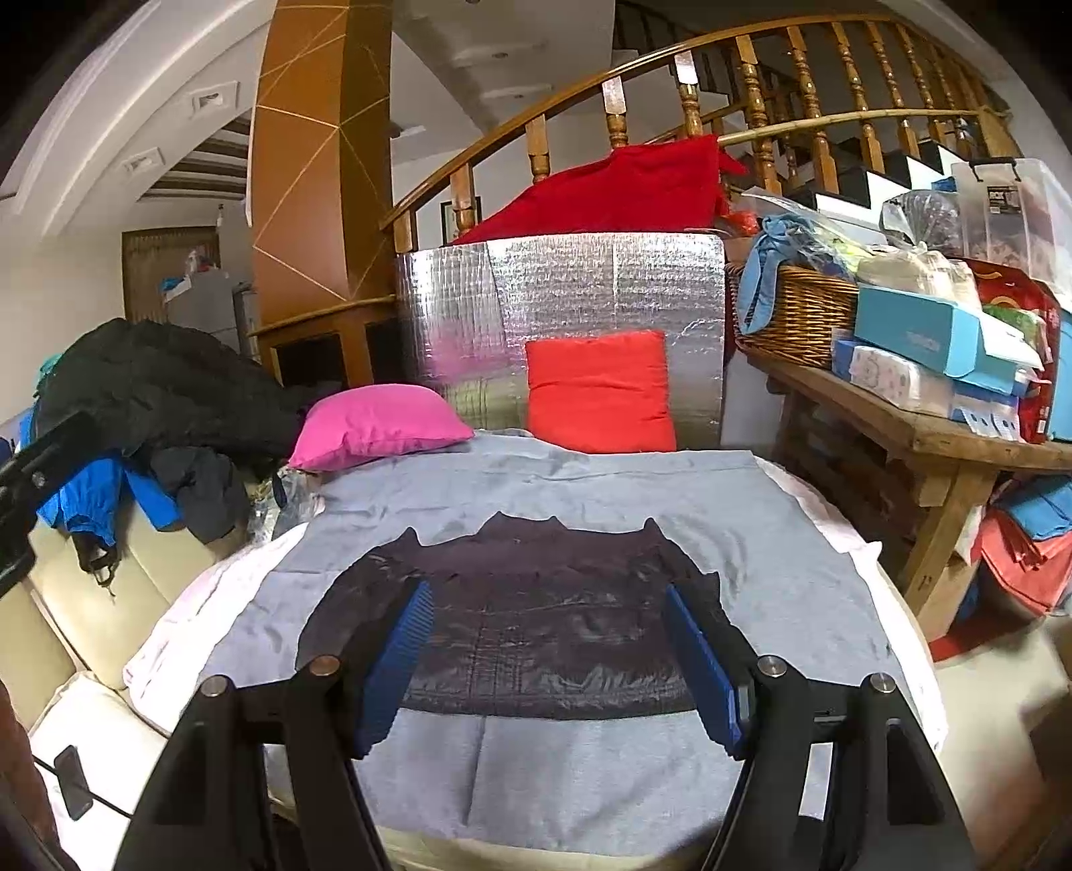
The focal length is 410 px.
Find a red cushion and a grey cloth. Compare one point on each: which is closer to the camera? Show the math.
Red cushion: pixel (599, 392), depth ≈ 112.7 cm
Grey cloth: pixel (576, 482), depth ≈ 87.2 cm
Comparison: 87.2 < 112.7
Closer to the camera: grey cloth
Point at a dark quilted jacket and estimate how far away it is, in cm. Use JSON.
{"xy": [536, 616], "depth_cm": 46.4}
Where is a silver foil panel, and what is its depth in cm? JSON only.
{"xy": [563, 315], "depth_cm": 120.2}
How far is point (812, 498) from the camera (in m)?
0.729
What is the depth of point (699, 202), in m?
0.968
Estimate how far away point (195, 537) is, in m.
0.631
